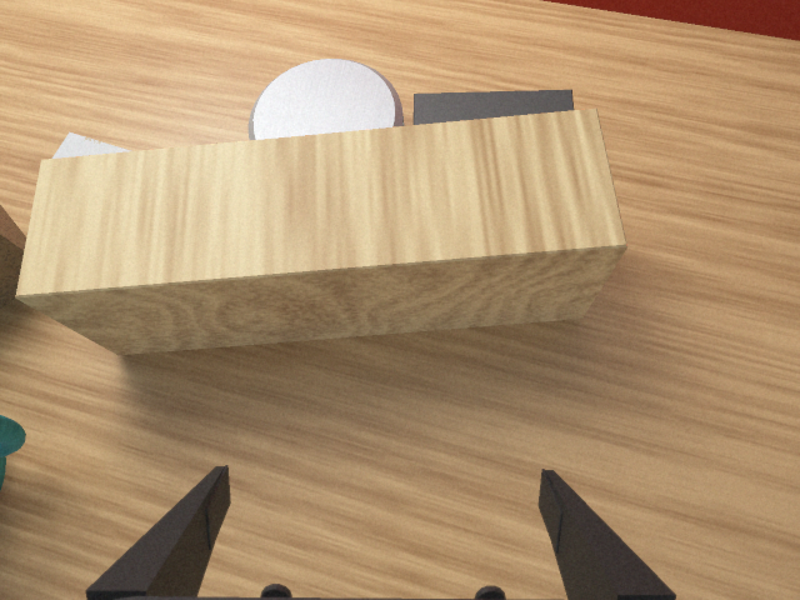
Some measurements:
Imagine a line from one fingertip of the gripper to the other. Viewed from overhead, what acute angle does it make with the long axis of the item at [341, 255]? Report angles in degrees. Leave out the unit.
4

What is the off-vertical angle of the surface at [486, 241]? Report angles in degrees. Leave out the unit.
90

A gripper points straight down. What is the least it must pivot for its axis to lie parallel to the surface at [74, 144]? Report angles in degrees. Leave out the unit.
90

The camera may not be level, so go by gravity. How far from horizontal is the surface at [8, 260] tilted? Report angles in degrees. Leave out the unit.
90

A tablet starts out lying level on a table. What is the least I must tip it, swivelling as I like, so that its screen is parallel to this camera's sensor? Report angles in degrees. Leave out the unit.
22

